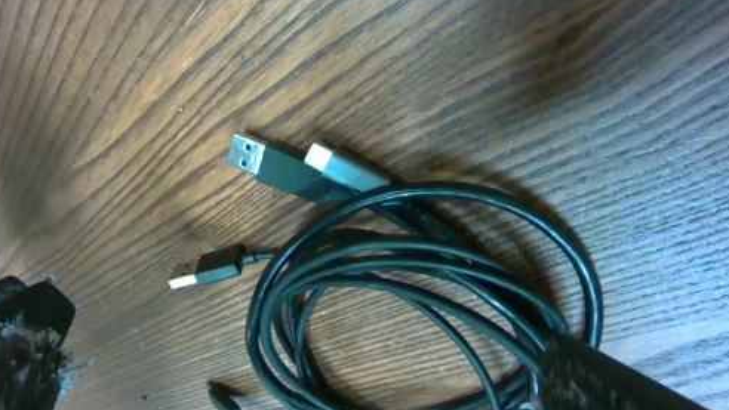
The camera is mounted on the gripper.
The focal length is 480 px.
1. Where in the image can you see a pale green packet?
no pale green packet visible
2. Can you see a free plug?
yes
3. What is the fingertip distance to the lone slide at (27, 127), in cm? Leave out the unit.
no lone slide in view
